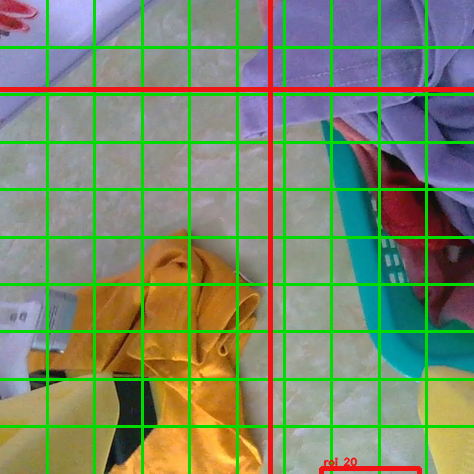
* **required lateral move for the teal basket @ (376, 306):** right
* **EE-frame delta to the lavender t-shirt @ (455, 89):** right by 8.6 centimeters; up by 6.1 centimeters; forward by 11.5 centimeters
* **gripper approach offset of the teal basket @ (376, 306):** 8.8 centimeters
